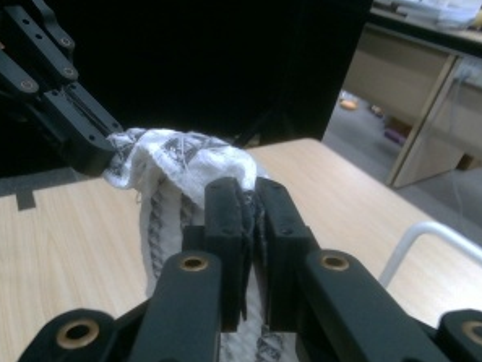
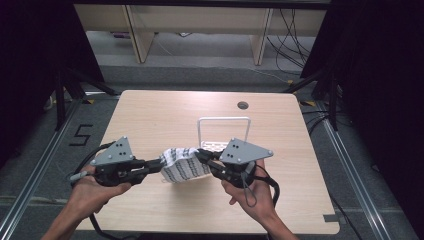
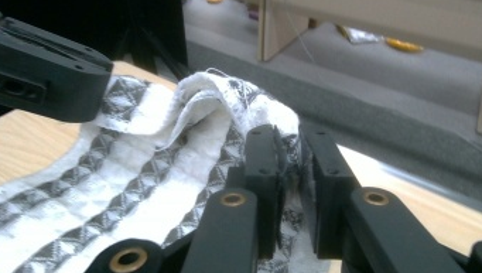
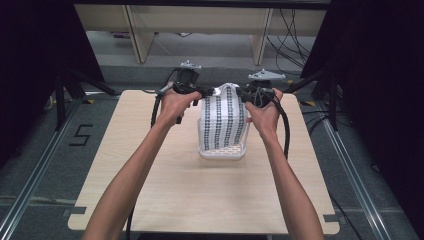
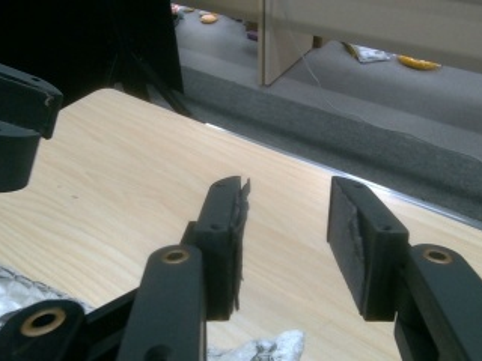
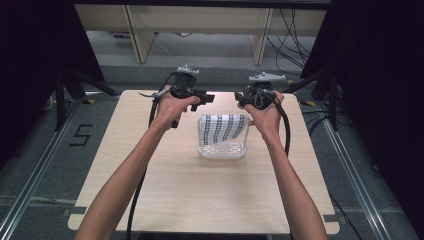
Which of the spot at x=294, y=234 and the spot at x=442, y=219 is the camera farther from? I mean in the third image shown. spot at x=442, y=219
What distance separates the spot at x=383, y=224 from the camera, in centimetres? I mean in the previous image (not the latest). 7
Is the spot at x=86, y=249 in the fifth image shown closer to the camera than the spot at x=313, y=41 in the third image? Yes
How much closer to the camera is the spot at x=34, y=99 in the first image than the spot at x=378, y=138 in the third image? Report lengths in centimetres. 119
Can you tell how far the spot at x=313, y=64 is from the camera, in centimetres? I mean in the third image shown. 177
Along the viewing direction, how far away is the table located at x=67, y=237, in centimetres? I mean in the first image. 41
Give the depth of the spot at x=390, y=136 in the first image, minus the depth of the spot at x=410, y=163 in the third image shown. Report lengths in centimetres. 106
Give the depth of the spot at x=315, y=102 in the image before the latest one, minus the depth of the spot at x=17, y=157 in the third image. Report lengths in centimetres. 122
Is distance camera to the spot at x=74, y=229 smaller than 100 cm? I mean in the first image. Yes
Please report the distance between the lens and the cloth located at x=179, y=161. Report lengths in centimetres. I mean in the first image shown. 11
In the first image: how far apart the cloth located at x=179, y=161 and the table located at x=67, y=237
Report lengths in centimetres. 36
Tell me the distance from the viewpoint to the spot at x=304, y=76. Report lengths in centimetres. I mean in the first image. 151
